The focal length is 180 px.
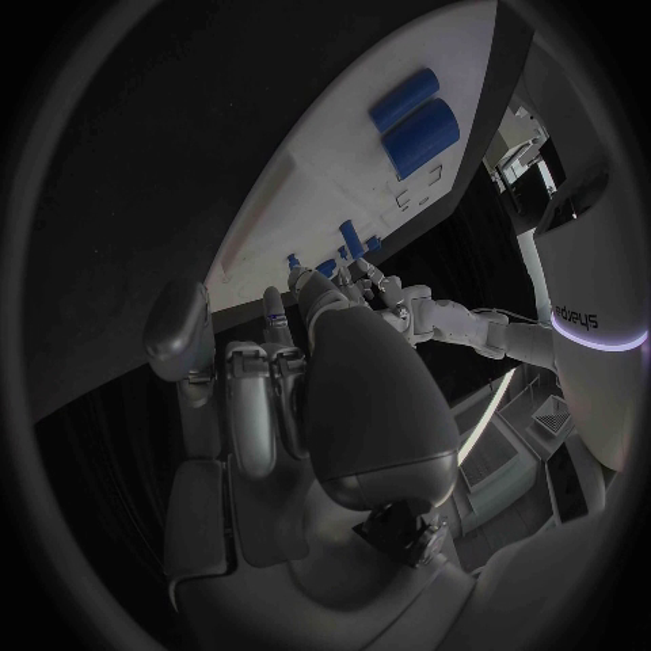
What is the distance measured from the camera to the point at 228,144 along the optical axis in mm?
68

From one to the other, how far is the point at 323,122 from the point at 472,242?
63.06 inches

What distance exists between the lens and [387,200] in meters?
0.219

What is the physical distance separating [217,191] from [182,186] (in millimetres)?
23

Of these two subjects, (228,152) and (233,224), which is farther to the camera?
(233,224)

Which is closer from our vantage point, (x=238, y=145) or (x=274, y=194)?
(x=238, y=145)

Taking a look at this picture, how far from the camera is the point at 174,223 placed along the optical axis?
0.281ft

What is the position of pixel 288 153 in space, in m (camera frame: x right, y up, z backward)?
(-0.019, 0.079, -0.087)

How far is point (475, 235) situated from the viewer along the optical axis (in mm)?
1048

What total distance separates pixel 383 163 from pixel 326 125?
0.086 meters

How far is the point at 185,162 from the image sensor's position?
0.201ft

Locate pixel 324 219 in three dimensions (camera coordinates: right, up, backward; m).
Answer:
(0.004, 0.081, -0.165)

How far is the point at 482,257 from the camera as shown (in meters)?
1.081

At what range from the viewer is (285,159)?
0.288 feet

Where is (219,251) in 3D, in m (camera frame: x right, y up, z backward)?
(-0.085, 0.049, -0.135)

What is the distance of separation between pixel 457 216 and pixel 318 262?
1410 mm

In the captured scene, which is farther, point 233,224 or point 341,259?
point 341,259

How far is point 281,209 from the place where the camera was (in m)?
0.116

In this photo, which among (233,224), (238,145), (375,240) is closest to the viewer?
(238,145)

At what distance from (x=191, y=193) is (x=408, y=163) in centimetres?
14.5

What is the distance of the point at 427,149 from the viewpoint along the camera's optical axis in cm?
9.7

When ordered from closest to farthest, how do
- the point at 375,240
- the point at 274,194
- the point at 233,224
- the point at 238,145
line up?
the point at 238,145 → the point at 274,194 → the point at 233,224 → the point at 375,240

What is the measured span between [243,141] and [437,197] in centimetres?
39.7
